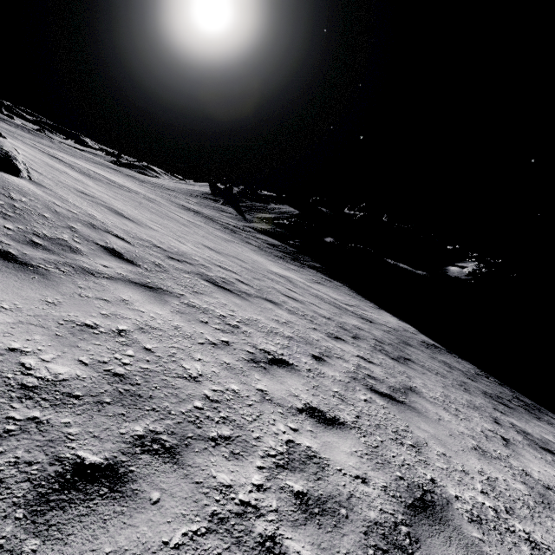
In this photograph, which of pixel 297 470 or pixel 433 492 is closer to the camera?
pixel 297 470

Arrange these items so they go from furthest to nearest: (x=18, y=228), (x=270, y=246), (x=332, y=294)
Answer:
1. (x=270, y=246)
2. (x=332, y=294)
3. (x=18, y=228)

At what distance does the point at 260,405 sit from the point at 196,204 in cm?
3538

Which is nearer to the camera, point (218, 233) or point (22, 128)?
point (218, 233)

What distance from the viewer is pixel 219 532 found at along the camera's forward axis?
1438 millimetres

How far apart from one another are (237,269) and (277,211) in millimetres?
36647

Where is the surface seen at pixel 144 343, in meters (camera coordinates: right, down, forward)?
(-1.27, 0.63, 2.65)

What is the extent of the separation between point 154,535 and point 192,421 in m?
0.78

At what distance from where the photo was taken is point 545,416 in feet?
41.9

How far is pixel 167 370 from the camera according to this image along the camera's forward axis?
96.7 inches

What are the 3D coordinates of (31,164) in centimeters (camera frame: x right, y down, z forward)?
(-706, -325, 797)

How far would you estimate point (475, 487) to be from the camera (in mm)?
3316

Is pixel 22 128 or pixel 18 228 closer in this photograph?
pixel 18 228

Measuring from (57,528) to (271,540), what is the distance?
3.43 ft

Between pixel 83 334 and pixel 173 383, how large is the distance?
0.86 meters

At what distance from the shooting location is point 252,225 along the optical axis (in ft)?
112

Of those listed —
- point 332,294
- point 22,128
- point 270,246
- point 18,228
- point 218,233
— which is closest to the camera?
point 18,228

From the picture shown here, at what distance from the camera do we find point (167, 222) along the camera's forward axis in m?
13.1

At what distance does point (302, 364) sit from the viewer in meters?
4.37

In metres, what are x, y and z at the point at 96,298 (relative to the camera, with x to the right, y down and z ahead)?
(-1.96, 0.23, 3.01)

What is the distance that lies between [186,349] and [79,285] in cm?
141

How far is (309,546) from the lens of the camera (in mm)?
1604

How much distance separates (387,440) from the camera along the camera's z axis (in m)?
3.34
